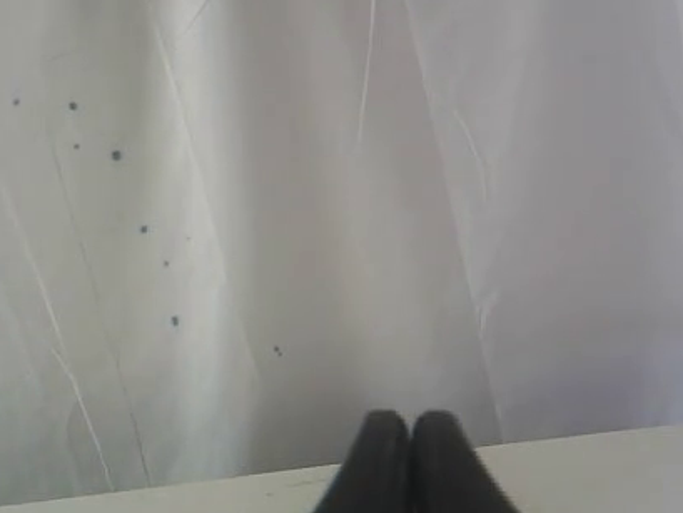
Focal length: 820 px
> Compute the norm of the vector from the spot at pixel <344, 59> to the spot at pixel <139, 199>. Give it in mm. Roughly is fine. Don't use digits.
two hundred sixty-five millimetres
> Does the spot at pixel <476, 485> appear closer to the camera than the spot at pixel <152, 39> in this picture? Return a boolean.
true
> How much distance separates the camera from the spot at pixel <536, 149> (mm)? Roughly is fine. Don't use digits.
seven hundred ninety-one millimetres
> please estimate depth for the spot at pixel <344, 59>
Give it in mm. Roughly is fine. Don't use digits.
eight hundred four millimetres
> the camera and the spot at pixel <657, 254> less than 400 millimetres apart? Return a boolean.
false
> distance camera the spot at pixel <226, 503>
Give it in mm. Roughly is fine. Don't use digits.
eight hundred three millimetres
> How far is the spot at pixel <139, 199> from where the picture was taken (mm)? Roughly is fine. Don't use digits.
eight hundred eighty-four millimetres
